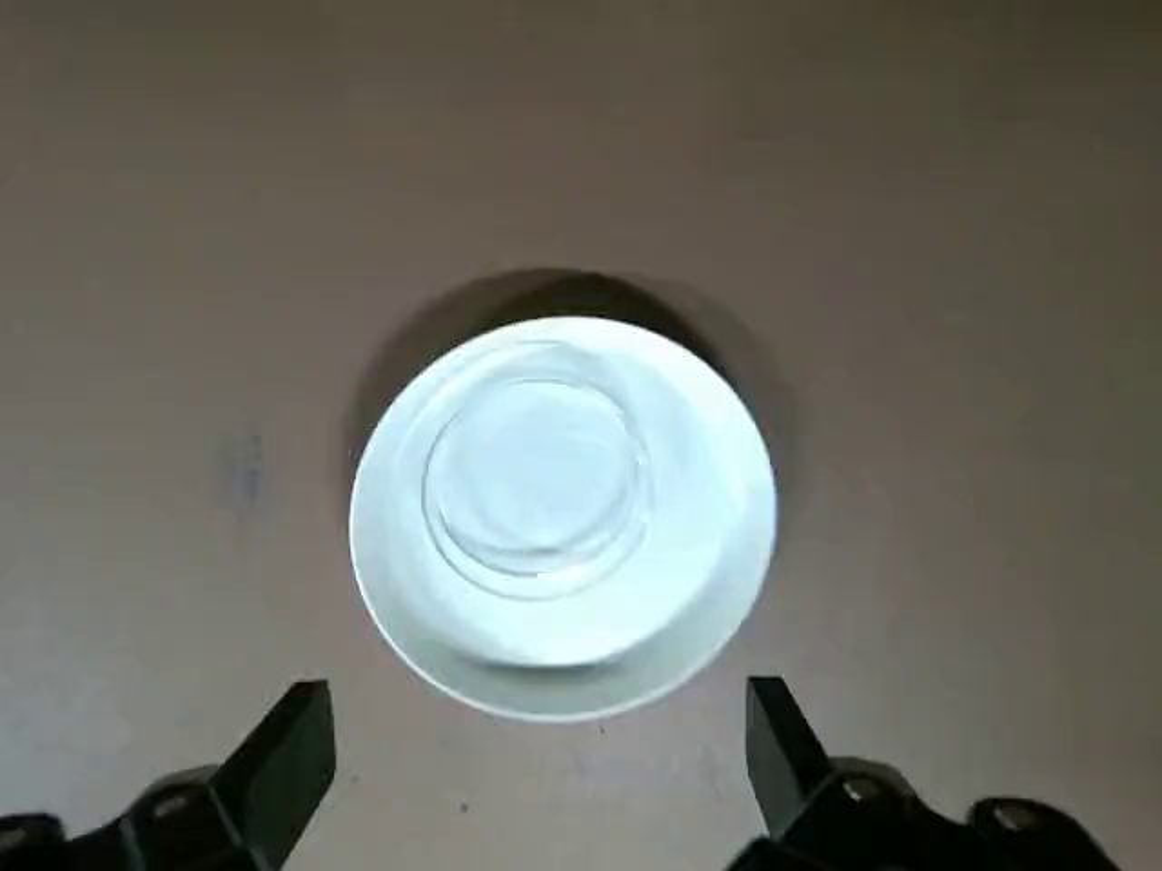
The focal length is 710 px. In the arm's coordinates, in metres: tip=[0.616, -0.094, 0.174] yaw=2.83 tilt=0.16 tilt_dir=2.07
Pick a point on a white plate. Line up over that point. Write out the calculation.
White plate: at (563, 499)
Where the gripper would land: (522, 481)
Offset right in the image: about 0.018 m
Offset up in the image: about -0.010 m
Image right, in the arm's axes = (cos(yaw), sin(yaw)) = (cos(2.83), sin(2.83)) = (-0.952, 0.307)
Image up, in the arm's axes = (-sin(yaw), cos(yaw)) = (-0.307, -0.952)
Move = offset right * image right + offset up * image up = 0.018 * (-0.952, 0.307) + (-0.010) * (-0.307, -0.952) = (-0.014, 0.015) m
Goal = tip + move = (0.616, -0.094) + (-0.014, 0.015) = (0.602, -0.079) m
Length of the move = sqrt((-0.014)^2 + 0.015^2) = 0.021 m
Lined up to begin with (within 0.02 m)? 0.021 >= 0.02, so no
